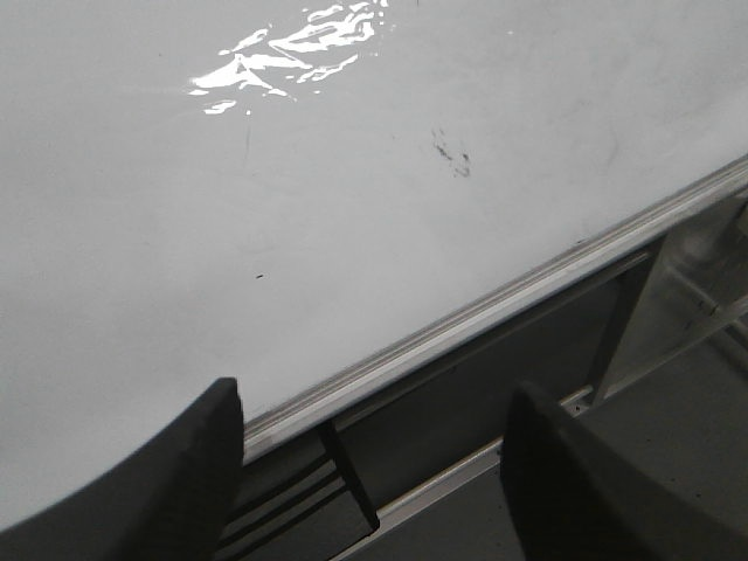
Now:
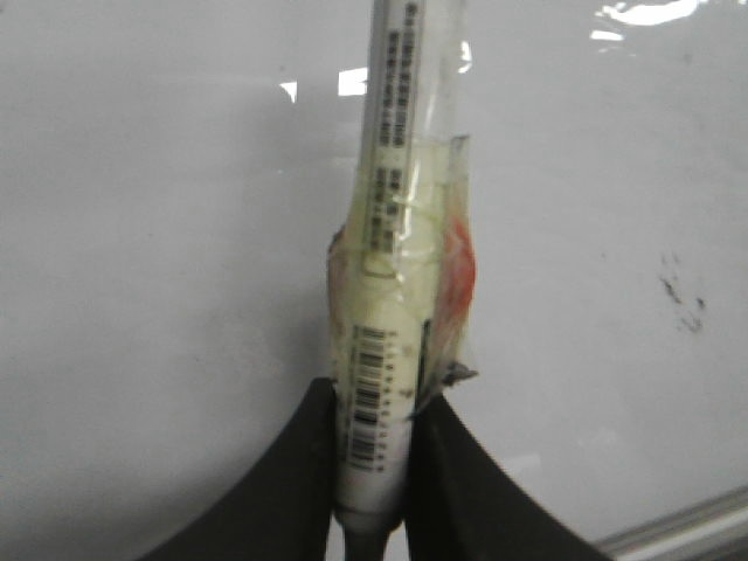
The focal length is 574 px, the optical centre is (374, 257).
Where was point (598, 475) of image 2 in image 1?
[428, 280]
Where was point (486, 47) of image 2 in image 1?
[283, 17]
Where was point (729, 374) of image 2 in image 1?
[499, 201]
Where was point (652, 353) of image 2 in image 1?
[442, 195]
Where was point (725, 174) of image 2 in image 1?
[459, 72]
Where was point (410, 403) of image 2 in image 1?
moved
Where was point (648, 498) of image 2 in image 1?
[466, 292]
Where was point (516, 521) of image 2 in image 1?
on the gripper
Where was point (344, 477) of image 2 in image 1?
moved
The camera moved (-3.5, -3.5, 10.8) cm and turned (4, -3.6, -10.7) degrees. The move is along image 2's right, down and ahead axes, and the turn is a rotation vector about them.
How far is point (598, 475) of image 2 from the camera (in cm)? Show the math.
In image 1: (428, 280)
Lens distortion: small
With the camera's turn undone = (428, 280) rotated by (-4, 3.6, 10.7) degrees = (456, 334)
Parallax in x = 456 − 598 = -142 px
Pixels from centre = 456 − 374 = 82 px
Depth = (focal length × move right − pixels from centre × move ahead) ÷ parallax = (574 × (-3.5) − 82 × 10.8) ÷ (-142) = (-2009 − 885.6) ÷ (-142) = -2894.6 ÷ (-142) = 20.4 cm
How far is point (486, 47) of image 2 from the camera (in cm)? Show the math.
In image 1: (283, 17)
Lens distortion: small
With the camera's turn undone = (283, 17) rotated by (-4, 3.6, 10.7) degrees = (362, 55)
Parallax in x = 362 − 486 = -124 px
Pixels from centre = 362 − 374 = -12 px
Depth = (focal length × move right − pixels from centre × move ahead) ÷ parallax = (574 × (-3.5) − (-12) × 10.8) ÷ (-124) = (-2009 − (-129.6)) ÷ (-124) = -1879.4 ÷ (-124) = 15.2 cm
